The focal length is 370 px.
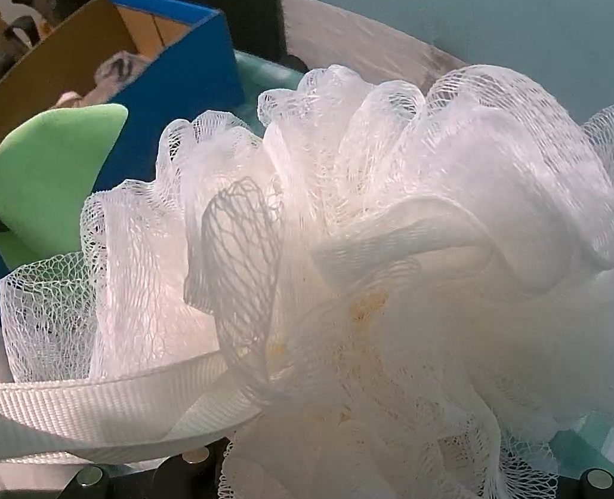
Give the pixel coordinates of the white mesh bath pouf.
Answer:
(420, 294)

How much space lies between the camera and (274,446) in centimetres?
6.0

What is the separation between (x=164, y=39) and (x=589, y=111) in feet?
2.623

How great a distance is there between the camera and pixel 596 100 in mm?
551

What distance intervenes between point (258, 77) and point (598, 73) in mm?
665

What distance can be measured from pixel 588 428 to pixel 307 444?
11.56 inches

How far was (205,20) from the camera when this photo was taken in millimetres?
222

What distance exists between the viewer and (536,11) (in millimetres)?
505

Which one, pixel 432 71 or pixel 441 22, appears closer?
pixel 441 22

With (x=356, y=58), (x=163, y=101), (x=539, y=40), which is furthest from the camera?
(x=356, y=58)

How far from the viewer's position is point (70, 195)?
0.144m

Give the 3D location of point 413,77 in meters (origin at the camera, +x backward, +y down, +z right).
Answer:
(-0.889, -0.471, 0.273)

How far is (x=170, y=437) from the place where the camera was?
0.195 feet

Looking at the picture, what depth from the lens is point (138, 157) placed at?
0.835 feet

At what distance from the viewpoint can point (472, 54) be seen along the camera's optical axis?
705 mm

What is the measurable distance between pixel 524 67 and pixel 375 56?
0.414 m

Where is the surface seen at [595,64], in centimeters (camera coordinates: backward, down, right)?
(-49.3, -39.6, 54.9)

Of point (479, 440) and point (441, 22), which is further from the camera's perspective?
point (441, 22)
